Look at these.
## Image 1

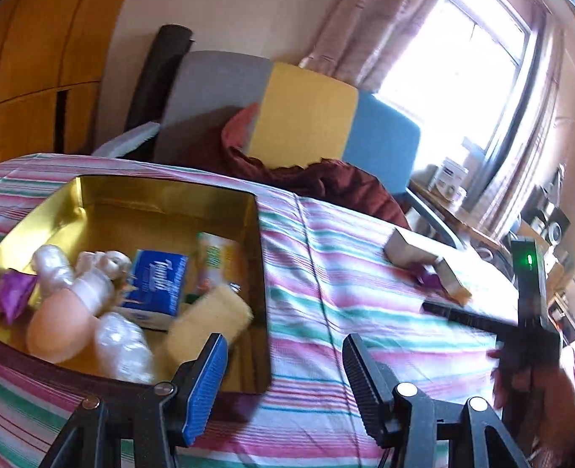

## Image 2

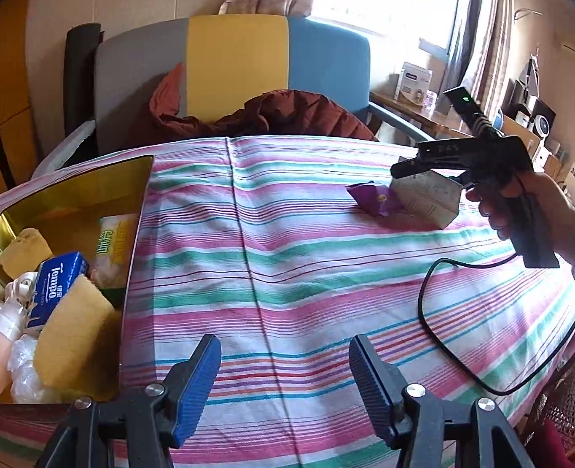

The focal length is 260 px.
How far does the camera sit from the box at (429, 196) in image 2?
That's 29.0 centimetres.
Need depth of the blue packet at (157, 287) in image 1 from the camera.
Roughly 18.5 centimetres.
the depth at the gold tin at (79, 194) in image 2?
It's 25.4 centimetres away.
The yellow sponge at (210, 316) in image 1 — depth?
14.9 centimetres or so.
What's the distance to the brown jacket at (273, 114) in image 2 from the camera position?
Roughly 61.6 centimetres from the viewpoint.
